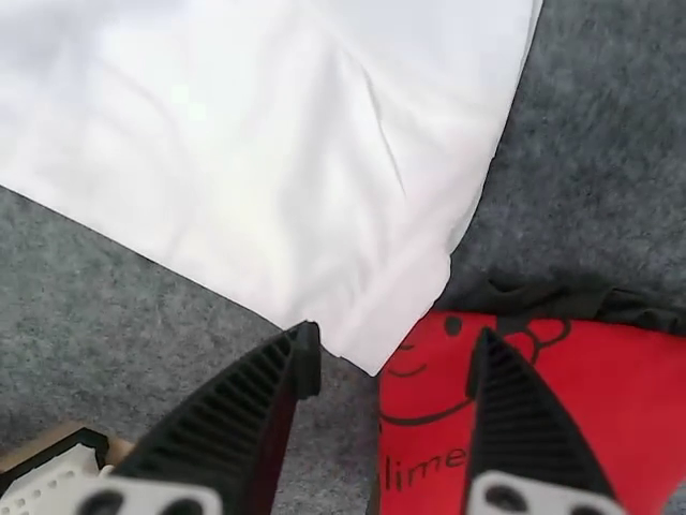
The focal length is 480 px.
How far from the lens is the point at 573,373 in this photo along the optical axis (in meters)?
0.224

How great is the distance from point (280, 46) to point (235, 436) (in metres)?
0.169

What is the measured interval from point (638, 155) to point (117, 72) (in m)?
0.238

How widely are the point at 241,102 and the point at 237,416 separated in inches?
6.12

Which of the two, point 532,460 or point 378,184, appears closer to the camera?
point 532,460

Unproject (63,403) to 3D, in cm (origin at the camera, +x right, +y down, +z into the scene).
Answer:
(-15.2, 7.7, 25.5)

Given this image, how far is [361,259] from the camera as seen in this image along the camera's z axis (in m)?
0.238

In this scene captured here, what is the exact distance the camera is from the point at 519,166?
0.229 metres

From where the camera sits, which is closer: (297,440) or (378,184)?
(378,184)

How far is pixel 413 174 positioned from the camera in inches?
8.91

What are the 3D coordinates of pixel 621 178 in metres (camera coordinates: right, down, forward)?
(0.129, -0.038, 0.233)

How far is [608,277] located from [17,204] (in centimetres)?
28.7

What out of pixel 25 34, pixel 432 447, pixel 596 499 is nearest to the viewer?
pixel 596 499

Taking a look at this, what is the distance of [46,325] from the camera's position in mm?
240

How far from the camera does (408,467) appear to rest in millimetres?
241

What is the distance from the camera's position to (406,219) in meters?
0.233

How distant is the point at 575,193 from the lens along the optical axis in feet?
0.768

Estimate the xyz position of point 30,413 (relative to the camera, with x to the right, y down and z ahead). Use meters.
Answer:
(-0.170, 0.082, 0.256)

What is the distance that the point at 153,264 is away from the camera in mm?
234

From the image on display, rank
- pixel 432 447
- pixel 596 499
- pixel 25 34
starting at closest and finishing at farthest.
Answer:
1. pixel 596 499
2. pixel 25 34
3. pixel 432 447

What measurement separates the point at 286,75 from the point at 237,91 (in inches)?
0.89

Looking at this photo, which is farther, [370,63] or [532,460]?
[370,63]

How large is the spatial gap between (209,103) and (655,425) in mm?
252
